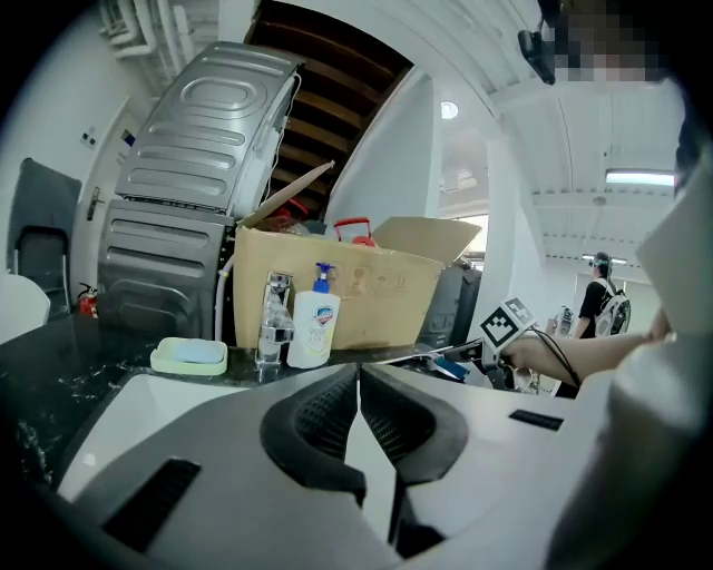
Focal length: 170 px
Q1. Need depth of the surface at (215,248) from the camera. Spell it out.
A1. Forty-six centimetres.

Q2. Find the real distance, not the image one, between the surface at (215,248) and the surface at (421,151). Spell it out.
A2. One hundred eighteen centimetres.

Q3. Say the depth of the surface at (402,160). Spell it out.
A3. One hundred centimetres.

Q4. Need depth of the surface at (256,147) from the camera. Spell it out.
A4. Forty-nine centimetres.

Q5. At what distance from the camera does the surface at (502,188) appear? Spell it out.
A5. One hundred eleven centimetres.

